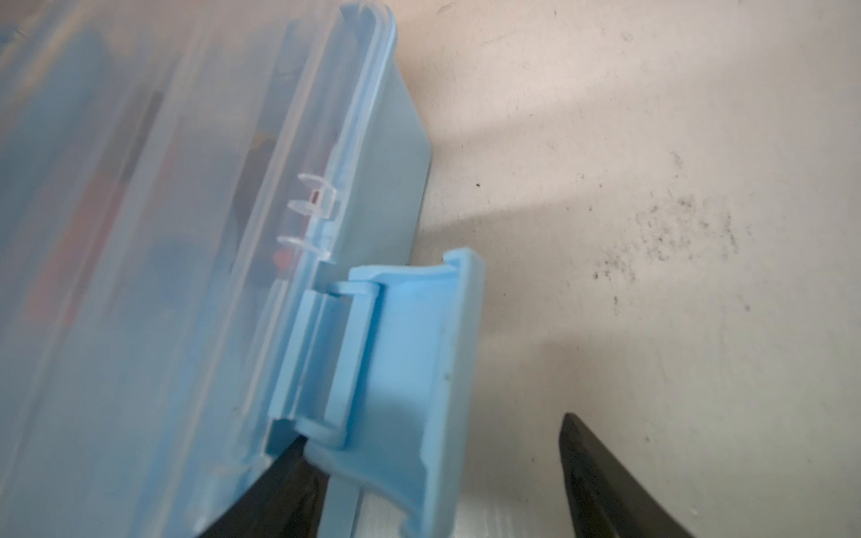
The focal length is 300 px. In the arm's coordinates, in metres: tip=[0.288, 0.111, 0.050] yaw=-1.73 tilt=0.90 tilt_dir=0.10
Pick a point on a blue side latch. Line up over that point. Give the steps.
Blue side latch: at (372, 393)
Spot straight below the gripper: (462, 428)
Gap right in the picture ≈ -0.010 m
Gap up in the picture ≈ 0.012 m
Picture right, in the arm's axes = (cos(yaw), sin(yaw)) = (cos(-1.73), sin(-1.73)) = (-0.159, -0.987)
Picture up, in the arm's axes = (-sin(yaw), cos(yaw)) = (0.987, -0.159)
Move = gap right · picture right + gap up · picture up = -0.010 · (-0.159, -0.987) + 0.012 · (0.987, -0.159) = (0.013, 0.008) m
Goal = tip + move = (0.288, 0.111) + (0.013, 0.008) = (0.301, 0.119) m
Length of the move = √(0.013² + 0.008²) = 0.015 m
Lined up before moving (within 0.02 m)? 0.015 < 0.02, so yes
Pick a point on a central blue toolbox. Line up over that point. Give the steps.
Central blue toolbox: at (219, 316)
Spot straight below the gripper: (462, 428)
Gap right in the picture ≈ -0.047 m
Gap up in the picture ≈ 0.029 m
Picture right, in the arm's axes = (cos(yaw), sin(yaw)) = (cos(-1.73), sin(-1.73)) = (-0.159, -0.987)
Picture up, in the arm's axes = (-sin(yaw), cos(yaw)) = (0.987, -0.159)
Move = gap right · picture right + gap up · picture up = -0.047 · (-0.159, -0.987) + 0.029 · (0.987, -0.159) = (0.036, 0.042) m
Goal = tip + move = (0.288, 0.111) + (0.036, 0.042) = (0.324, 0.153) m
Length of the move = √(0.036² + 0.042²) = 0.055 m
Lined up before moving (within 0.02 m)? 0.055 ≥ 0.02, so no
